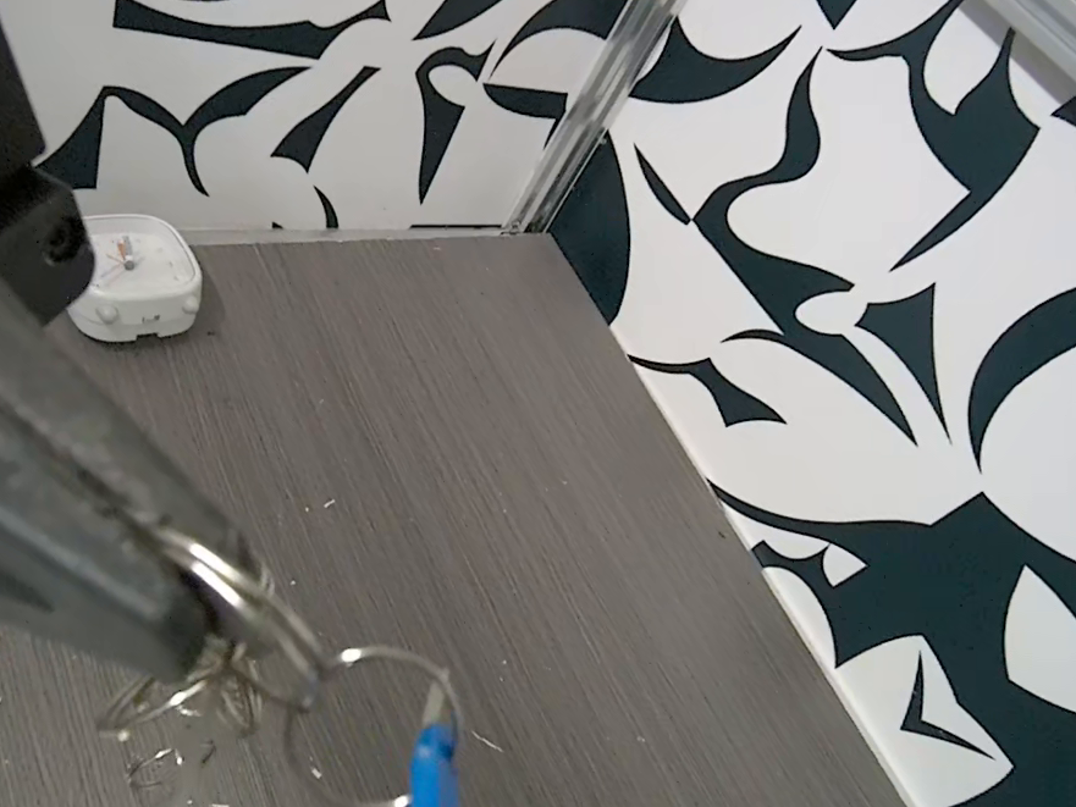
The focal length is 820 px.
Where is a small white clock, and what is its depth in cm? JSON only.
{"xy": [143, 296], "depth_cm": 57.1}
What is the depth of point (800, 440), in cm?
72.6
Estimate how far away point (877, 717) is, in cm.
69.9
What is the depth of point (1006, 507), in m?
0.603
